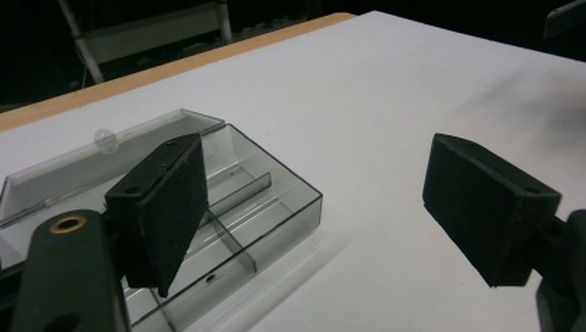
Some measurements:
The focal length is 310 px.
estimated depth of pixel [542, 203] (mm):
70
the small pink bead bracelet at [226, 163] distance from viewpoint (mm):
Not in this picture
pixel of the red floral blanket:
No red floral blanket visible
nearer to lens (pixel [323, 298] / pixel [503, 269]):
pixel [503, 269]
